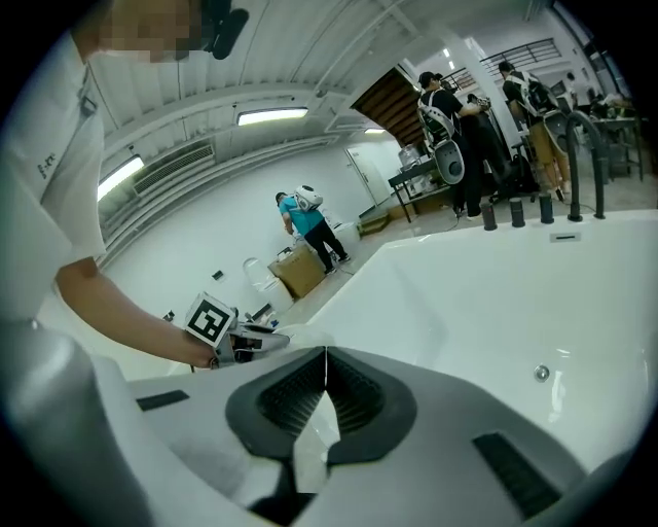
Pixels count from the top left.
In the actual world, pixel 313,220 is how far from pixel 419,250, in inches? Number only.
71.4
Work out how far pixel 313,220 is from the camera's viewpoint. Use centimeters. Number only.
218.6
